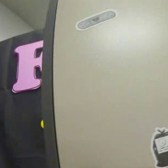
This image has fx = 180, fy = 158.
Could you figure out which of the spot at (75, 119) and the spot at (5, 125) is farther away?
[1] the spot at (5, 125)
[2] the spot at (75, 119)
1

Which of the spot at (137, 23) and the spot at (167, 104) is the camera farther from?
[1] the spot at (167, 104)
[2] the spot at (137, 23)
2

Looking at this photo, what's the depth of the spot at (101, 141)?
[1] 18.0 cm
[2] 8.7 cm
1

